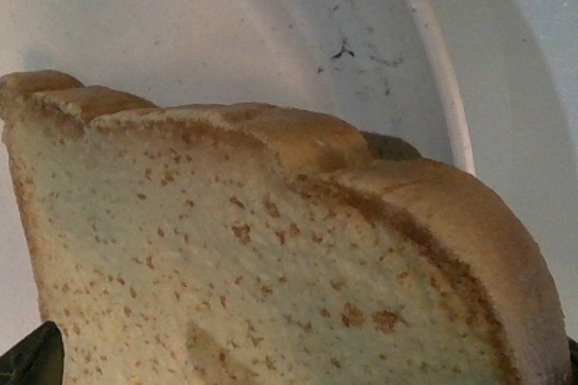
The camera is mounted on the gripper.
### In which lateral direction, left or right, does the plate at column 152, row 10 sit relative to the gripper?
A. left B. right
A. left

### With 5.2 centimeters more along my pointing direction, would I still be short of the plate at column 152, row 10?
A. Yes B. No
A. Yes

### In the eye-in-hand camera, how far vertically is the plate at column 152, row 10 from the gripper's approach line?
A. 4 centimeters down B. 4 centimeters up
B. 4 centimeters up

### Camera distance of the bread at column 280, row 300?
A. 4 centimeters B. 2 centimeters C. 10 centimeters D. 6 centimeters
C. 10 centimeters

